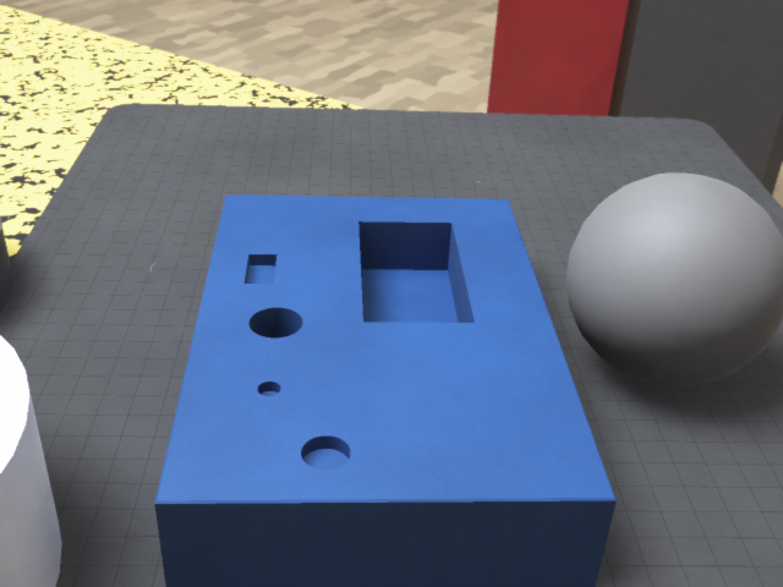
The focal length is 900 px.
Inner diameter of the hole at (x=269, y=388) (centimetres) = 0.6
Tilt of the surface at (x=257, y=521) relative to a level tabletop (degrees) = 90
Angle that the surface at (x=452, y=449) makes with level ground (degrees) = 0
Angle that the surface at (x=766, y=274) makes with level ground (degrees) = 62
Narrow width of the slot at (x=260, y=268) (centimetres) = 0.9
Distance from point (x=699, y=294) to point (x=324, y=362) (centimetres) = 10.7
